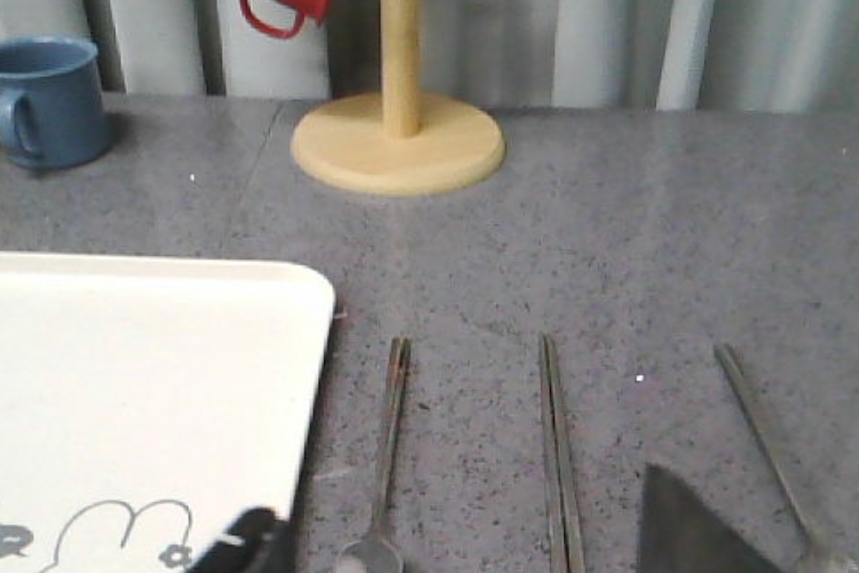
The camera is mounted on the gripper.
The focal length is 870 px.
Which of the gripper's sides, right or left, faces away from the spoon @ (x=827, y=572) from the wrist camera's view?
Answer: Left.
To shift a zoomed-in viewing window from the fork @ (x=370, y=566) over to the spoon @ (x=827, y=572), would the window move left or right?
Answer: Right.
